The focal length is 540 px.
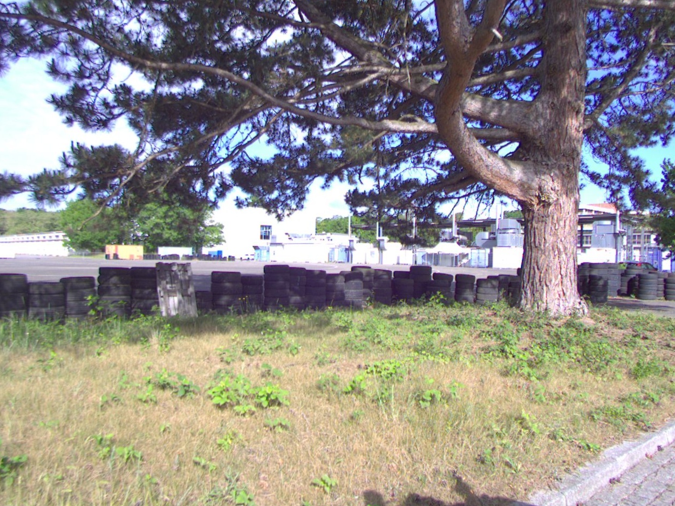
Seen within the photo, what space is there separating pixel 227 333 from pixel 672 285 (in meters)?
18.8

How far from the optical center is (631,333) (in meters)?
8.04

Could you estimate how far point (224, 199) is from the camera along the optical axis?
11.4 meters

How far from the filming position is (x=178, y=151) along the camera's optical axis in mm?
8404

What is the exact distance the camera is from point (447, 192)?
11825 millimetres

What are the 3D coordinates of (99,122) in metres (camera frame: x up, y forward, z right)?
(1.95, 8.11, -3.69)

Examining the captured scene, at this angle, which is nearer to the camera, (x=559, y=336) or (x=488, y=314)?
(x=559, y=336)

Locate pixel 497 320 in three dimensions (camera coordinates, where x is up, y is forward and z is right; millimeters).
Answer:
(-1127, 9454, 2768)

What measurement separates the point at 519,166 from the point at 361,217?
8.30 metres

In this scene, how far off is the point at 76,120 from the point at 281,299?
248 inches

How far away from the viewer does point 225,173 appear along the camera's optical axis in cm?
1103

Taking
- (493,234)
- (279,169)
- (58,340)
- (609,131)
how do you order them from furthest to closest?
(493,234), (609,131), (279,169), (58,340)

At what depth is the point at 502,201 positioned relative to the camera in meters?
12.9

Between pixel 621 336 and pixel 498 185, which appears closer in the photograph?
pixel 621 336

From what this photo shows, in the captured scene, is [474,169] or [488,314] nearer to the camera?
[474,169]

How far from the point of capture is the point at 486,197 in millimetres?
12436

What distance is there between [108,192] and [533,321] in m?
7.08

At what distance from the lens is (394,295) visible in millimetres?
13093

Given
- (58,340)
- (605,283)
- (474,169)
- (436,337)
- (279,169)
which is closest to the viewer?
(58,340)

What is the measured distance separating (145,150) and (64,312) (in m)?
3.36

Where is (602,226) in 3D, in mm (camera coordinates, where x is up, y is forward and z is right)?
(3084, 66814, 32172)

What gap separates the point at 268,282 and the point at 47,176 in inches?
245

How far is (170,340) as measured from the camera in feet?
22.3
